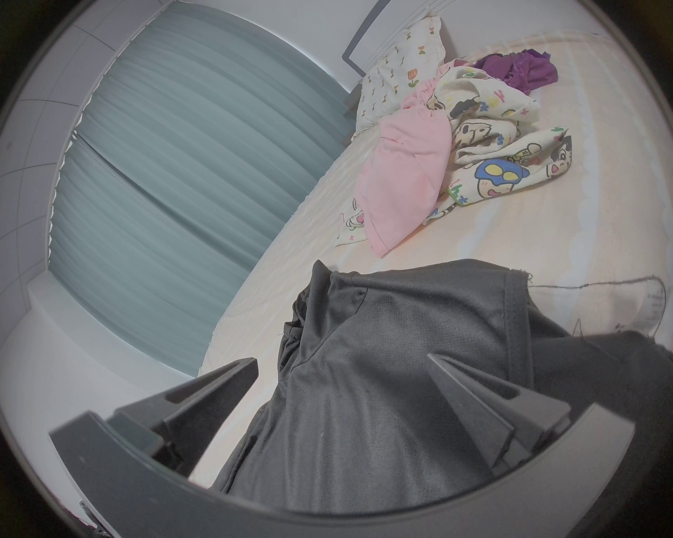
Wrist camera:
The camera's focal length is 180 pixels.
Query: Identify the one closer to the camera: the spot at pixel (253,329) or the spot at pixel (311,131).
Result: spot at pixel (253,329)
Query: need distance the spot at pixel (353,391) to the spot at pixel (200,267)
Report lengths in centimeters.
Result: 163.7
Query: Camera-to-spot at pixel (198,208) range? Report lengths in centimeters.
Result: 112.9
